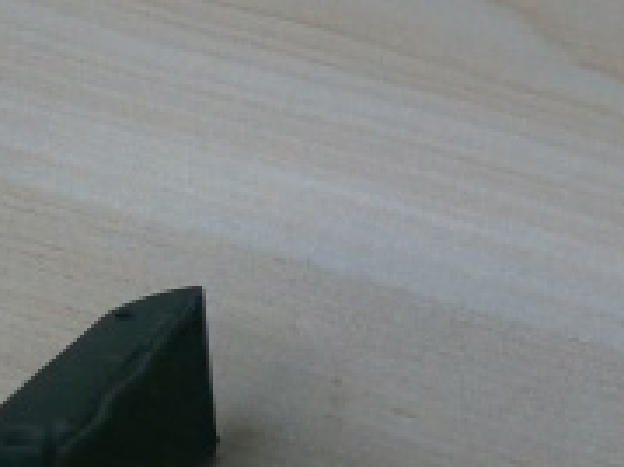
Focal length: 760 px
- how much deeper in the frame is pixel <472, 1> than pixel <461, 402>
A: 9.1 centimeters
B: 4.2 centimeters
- B
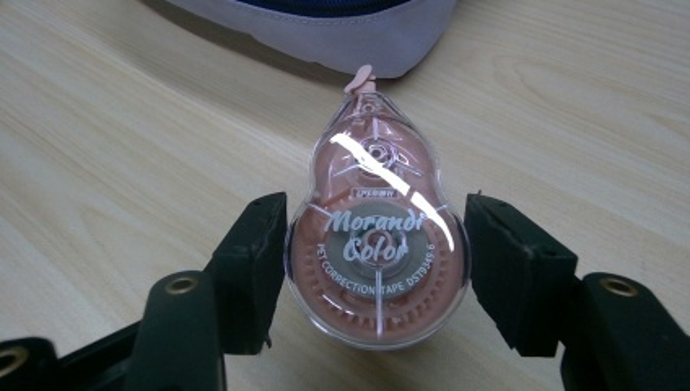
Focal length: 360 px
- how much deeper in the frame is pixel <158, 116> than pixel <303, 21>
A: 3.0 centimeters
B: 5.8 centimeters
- A
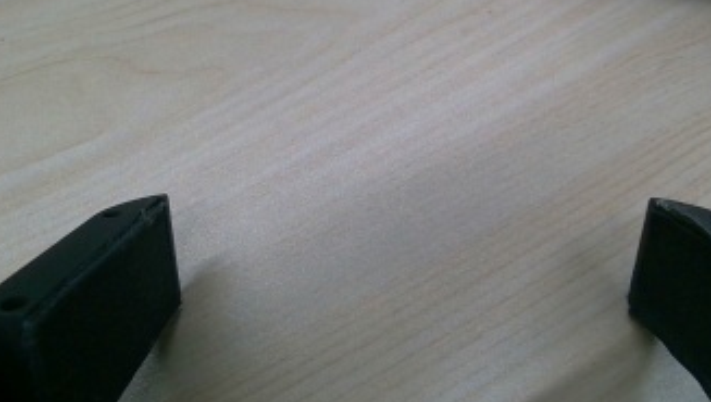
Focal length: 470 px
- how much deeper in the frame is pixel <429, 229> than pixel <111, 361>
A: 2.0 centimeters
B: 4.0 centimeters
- B
